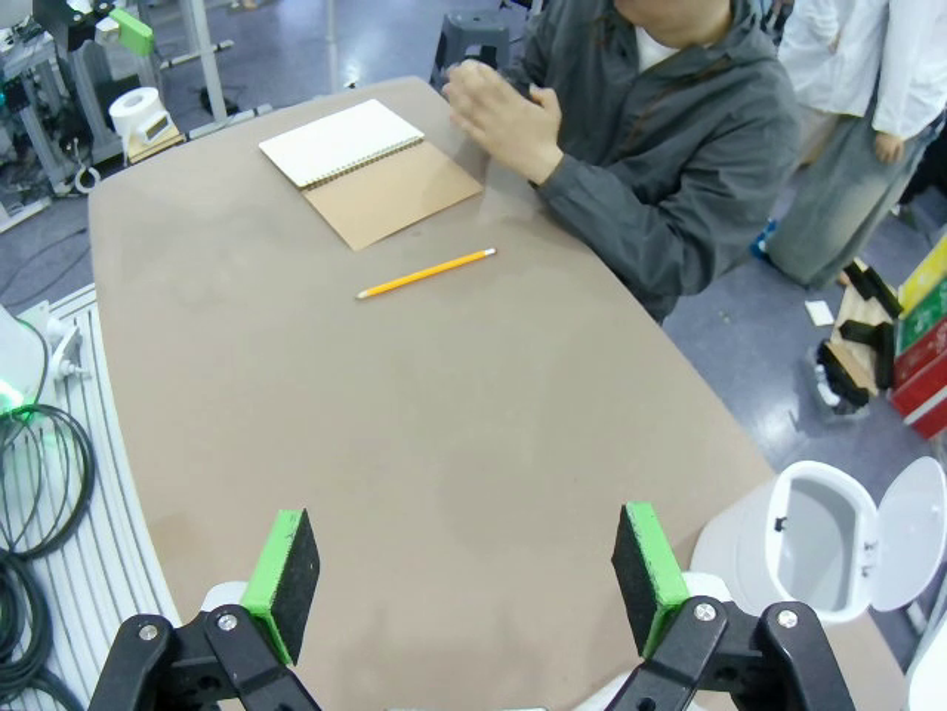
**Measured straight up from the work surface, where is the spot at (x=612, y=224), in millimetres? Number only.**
45

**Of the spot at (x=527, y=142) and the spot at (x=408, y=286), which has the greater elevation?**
spot at (x=527, y=142)

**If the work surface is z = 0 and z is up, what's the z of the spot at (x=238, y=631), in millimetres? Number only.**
376

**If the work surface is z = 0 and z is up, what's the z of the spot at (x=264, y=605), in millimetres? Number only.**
368

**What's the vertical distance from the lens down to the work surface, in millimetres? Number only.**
475

